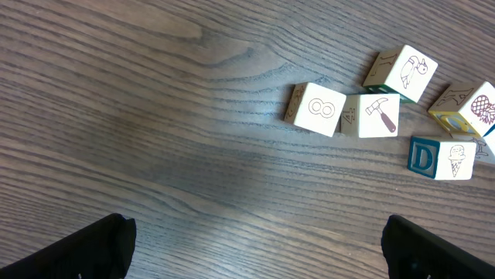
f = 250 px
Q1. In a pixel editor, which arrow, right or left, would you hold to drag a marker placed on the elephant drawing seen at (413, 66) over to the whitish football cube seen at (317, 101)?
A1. left

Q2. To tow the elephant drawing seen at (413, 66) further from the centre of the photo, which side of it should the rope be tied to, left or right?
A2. right

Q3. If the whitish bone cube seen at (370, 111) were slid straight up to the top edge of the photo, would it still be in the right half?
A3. yes

